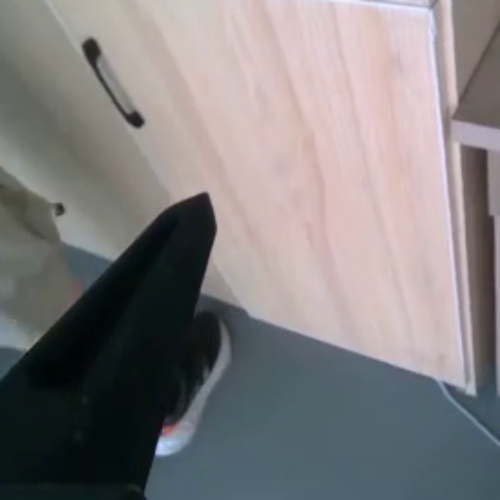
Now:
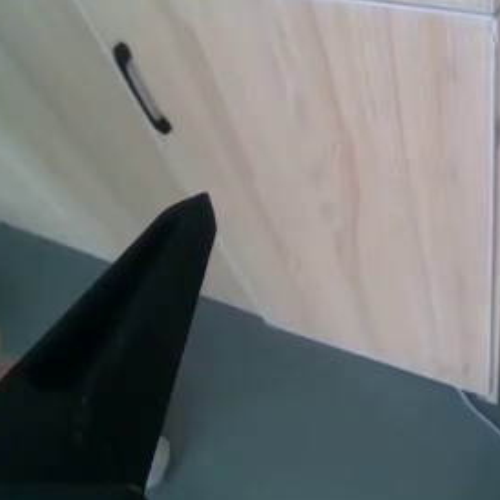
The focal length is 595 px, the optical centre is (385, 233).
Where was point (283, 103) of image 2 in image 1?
[245, 96]
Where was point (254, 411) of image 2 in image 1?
[238, 402]
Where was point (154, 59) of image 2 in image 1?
[122, 54]
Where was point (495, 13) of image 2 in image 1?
[431, 5]
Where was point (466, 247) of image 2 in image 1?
[428, 237]
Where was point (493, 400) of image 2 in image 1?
[472, 392]
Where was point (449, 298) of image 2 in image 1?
[418, 288]
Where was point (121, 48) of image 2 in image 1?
[90, 44]
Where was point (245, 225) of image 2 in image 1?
[221, 217]
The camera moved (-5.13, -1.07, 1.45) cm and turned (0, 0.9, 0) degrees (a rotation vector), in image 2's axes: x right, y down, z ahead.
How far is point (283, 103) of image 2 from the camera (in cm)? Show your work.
Match in image 1: (245, 96)
Lens distortion: small
Without the rotation = (245, 96) rotated by (0, -0.9, 0) degrees = (235, 95)
Disparity in x = 235 - 283 = -48 px
Pixels from centre = 235 - 385 = -150 px
Depth = (focal length * move right - pixels from centre * move ahead) / disparity = (595 * (-5.13) - (-150) * 1.45) / (-48) = (-3052.35 - (-217.5)) / (-48) = -2834.85 / (-48) = 59.1 cm
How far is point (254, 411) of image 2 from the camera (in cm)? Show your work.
Match in image 1: (238, 402)
Lens distortion: small
Without the rotation = (238, 402) rotated by (0, -0.9, 0) degrees = (228, 403)
Disparity in x = 228 - 254 = -26 px
Pixels from centre = 228 - 385 = -157 px
Depth = (focal length * move right - pixels from centre * move ahead) / disparity = (595 * (-5.13) - (-157) * 1.45) / (-26) = (-3052.35 - (-227.65)) / (-26) = -2824.7 / (-26) = 108.6 cm
